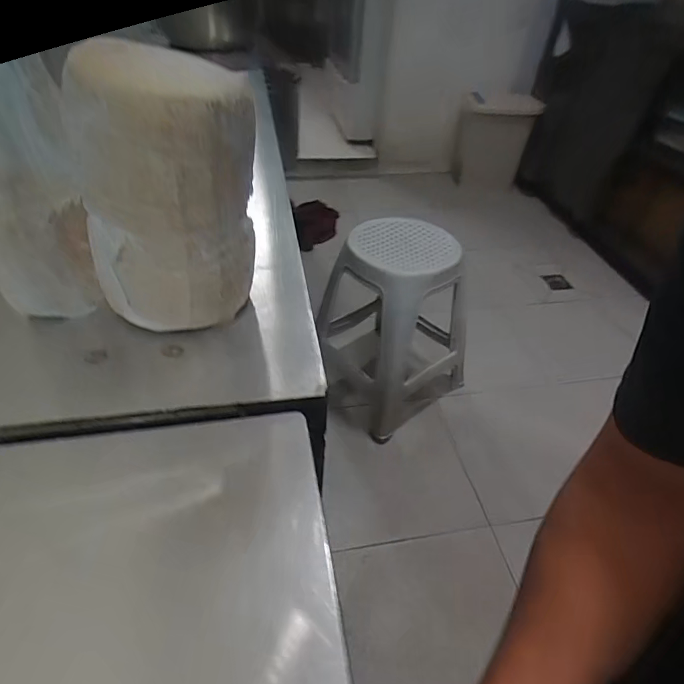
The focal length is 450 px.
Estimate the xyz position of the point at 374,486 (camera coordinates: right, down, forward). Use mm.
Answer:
(83, 368, 1143)

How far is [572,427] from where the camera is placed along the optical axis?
1277mm

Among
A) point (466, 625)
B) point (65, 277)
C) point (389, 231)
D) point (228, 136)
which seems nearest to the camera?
point (228, 136)

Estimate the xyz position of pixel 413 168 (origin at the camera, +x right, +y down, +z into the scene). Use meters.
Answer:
(0.364, -0.879, 2.275)

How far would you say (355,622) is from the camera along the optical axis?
2.842 ft

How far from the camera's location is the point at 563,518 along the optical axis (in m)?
0.342

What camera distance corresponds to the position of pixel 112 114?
0.220 metres

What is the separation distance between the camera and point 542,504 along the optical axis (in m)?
1.165

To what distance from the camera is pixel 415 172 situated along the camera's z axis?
7.638 feet

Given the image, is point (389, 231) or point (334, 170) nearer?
point (389, 231)

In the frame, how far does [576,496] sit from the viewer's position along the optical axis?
34.0 cm

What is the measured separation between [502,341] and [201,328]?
134.7cm

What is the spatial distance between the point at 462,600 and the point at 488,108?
213.8 centimetres

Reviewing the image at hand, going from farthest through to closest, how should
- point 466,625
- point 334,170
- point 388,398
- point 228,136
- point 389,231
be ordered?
1. point 334,170
2. point 388,398
3. point 389,231
4. point 466,625
5. point 228,136

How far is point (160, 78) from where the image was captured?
8.72 inches

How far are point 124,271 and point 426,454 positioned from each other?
105.0 centimetres

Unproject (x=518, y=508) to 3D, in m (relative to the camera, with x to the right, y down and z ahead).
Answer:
(0.456, 0.430, 1.163)

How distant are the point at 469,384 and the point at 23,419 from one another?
1208 mm

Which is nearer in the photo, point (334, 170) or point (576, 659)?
point (576, 659)

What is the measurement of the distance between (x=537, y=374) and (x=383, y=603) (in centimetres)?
83.6

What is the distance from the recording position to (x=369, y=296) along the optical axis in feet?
4.116

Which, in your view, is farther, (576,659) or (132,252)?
(576,659)

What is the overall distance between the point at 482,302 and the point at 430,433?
57.4 cm
